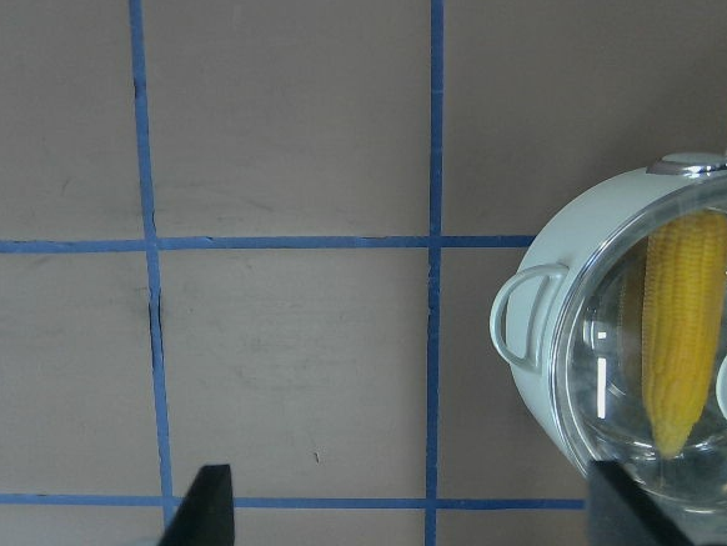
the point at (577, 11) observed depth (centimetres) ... 44.6
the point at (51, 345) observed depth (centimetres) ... 50.4
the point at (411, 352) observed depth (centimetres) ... 49.6
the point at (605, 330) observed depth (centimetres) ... 44.7
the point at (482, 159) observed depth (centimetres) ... 46.7
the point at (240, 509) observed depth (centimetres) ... 52.6
